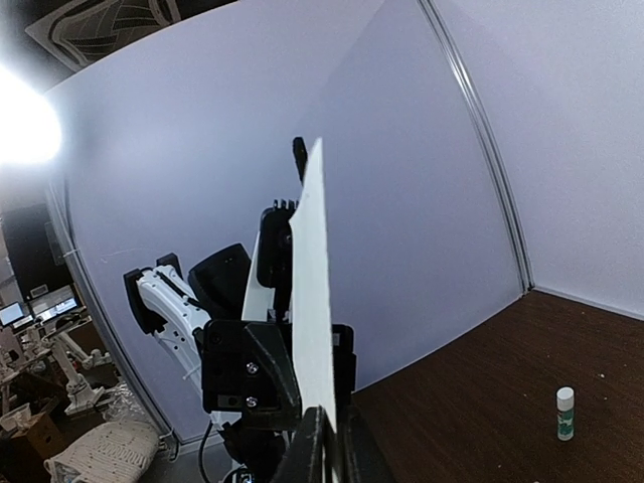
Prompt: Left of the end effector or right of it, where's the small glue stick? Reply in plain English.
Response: Right.

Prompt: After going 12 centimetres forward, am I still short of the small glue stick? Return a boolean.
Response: True

